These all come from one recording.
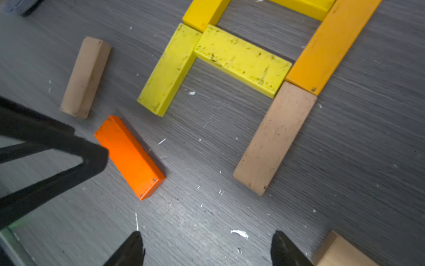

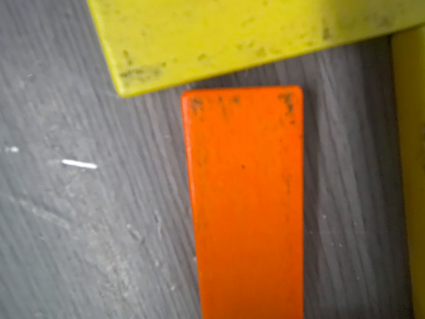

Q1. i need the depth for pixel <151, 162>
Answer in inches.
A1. It's roughly 3.6 inches from the lens.

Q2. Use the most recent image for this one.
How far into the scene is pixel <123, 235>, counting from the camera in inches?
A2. Around 3.8 inches.

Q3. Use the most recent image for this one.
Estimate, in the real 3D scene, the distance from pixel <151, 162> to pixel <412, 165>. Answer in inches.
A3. Around 2.9 inches, point to point.

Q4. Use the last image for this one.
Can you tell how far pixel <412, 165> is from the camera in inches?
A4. About 3.1 inches from the camera.

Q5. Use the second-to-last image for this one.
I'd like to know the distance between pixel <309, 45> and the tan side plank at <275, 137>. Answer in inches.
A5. About 3.1 inches apart.

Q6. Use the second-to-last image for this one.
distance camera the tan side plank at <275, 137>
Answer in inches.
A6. About 6.2 inches.

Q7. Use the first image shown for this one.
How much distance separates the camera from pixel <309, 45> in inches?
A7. It's 6.2 inches away.

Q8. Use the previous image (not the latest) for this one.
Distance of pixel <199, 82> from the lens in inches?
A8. About 7.8 inches from the camera.

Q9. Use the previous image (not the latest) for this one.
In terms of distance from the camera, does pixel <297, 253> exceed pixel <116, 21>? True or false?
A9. False

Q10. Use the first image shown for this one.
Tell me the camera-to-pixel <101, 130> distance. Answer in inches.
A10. 8.1 inches, roughly.

